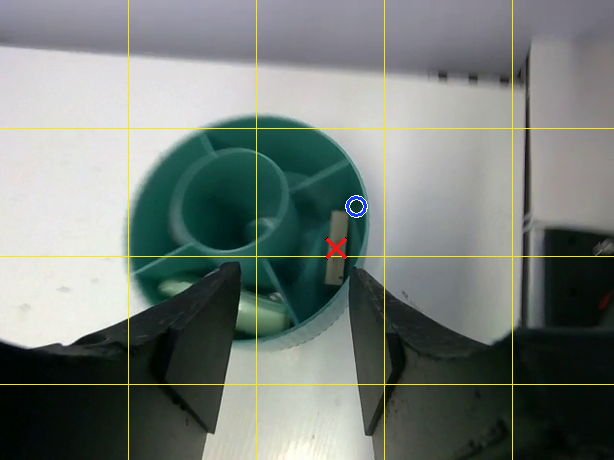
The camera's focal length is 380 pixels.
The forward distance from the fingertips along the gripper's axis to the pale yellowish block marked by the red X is 0.079 meters.
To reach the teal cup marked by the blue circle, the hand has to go right.
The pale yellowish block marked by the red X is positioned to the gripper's right.
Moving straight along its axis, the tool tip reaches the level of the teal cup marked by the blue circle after 0.083 meters.
